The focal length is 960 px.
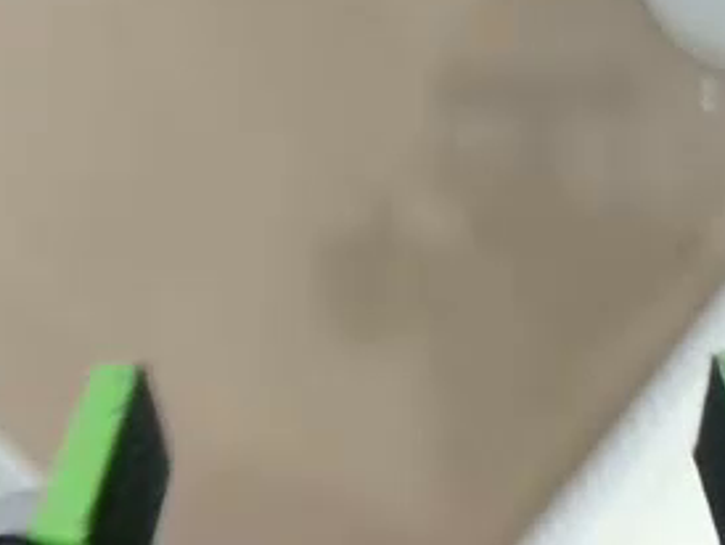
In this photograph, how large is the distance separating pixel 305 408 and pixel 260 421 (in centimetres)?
2.3

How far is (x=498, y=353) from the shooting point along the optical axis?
43.2cm

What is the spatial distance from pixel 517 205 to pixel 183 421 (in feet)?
0.623

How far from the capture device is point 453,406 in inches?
17.29

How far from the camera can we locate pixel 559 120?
0.413 meters

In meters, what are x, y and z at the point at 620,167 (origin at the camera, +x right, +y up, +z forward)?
(0.113, 0.045, 0.412)

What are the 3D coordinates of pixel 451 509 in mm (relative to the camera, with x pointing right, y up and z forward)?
(39, -112, 447)

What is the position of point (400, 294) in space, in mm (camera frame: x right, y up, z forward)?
(17, -10, 435)

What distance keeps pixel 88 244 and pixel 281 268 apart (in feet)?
0.318

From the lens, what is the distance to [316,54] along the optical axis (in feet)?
1.393

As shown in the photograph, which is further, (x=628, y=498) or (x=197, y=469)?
(x=197, y=469)

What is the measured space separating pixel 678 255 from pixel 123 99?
0.266 metres

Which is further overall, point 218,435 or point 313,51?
point 218,435

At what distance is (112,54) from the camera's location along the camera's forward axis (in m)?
0.440

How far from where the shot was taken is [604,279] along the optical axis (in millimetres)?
420

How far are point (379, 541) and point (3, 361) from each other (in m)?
0.207

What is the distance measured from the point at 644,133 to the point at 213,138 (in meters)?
0.195

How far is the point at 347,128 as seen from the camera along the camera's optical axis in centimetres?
42.7

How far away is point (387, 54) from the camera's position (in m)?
0.420

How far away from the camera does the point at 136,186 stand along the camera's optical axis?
17.61 inches
